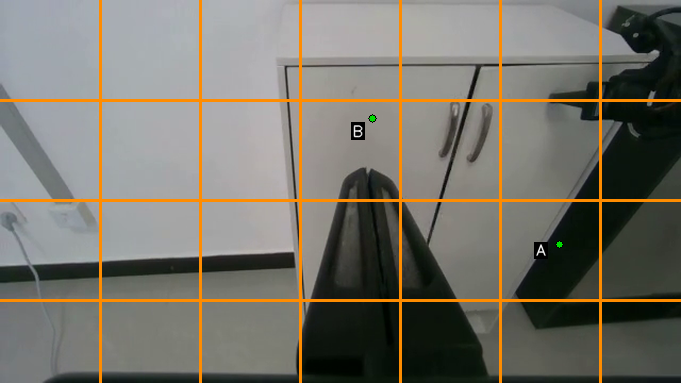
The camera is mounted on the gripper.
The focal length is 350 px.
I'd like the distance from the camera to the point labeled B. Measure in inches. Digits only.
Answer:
19
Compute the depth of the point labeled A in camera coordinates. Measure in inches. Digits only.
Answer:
34
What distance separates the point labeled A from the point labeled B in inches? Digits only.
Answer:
27
